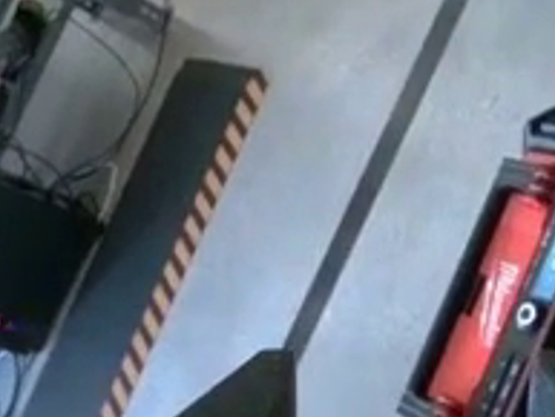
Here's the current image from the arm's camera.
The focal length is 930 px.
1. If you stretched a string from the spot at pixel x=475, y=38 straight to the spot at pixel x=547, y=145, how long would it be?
Around 0.87m.
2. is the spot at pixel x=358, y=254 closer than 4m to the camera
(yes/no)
Yes.
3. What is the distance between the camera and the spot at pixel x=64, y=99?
Around 3.41m.
